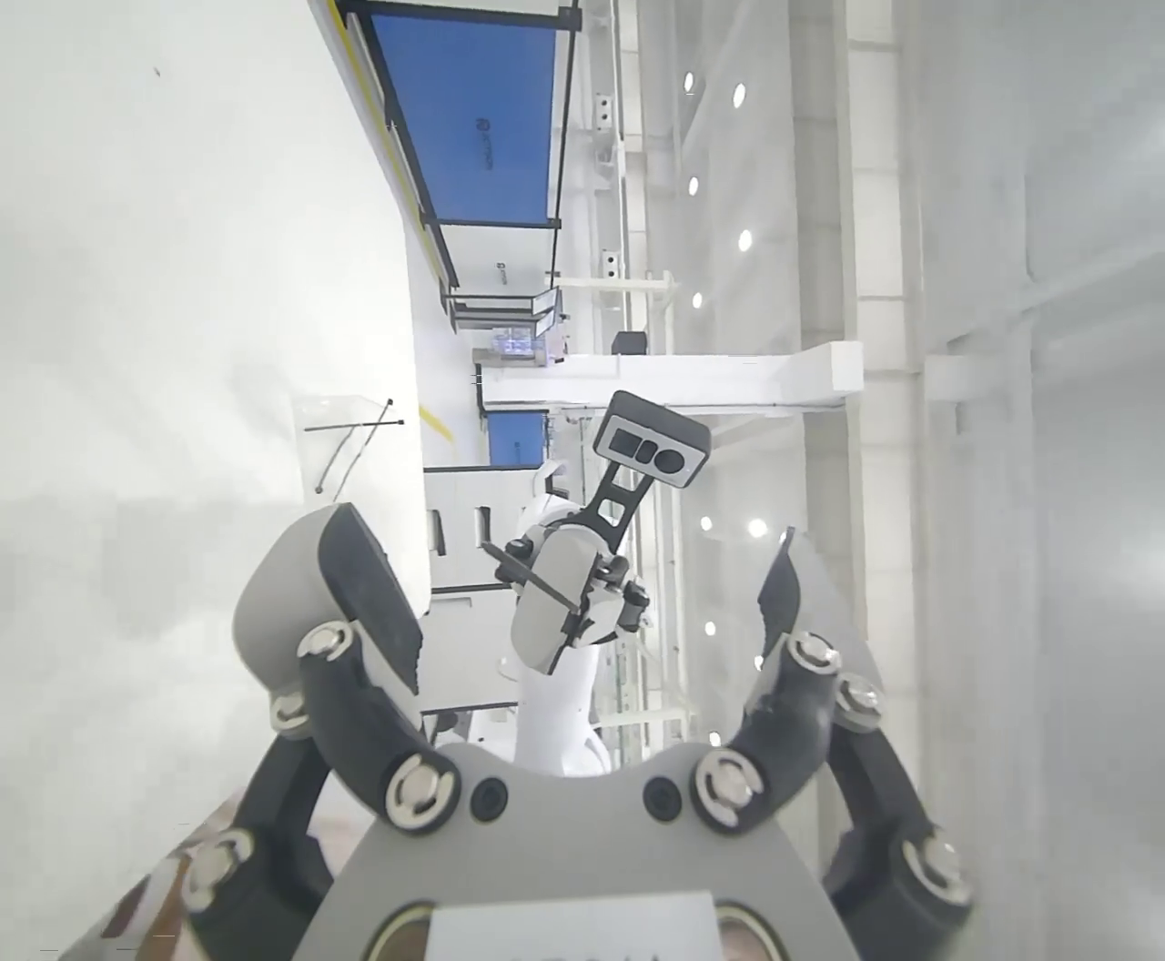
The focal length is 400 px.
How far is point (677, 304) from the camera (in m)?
4.475
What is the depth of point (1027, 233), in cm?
252.5
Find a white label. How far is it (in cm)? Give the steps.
Location: (649, 925)
Opposite edges: (430, 926), (716, 926)
Apparent span = 716 - 430 = 286 px
Actual span: about 3.4 cm
Depth = focal length * actual span / apparent span = 400 * 3.4 / 286 = 4.8 cm
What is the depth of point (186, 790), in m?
0.186
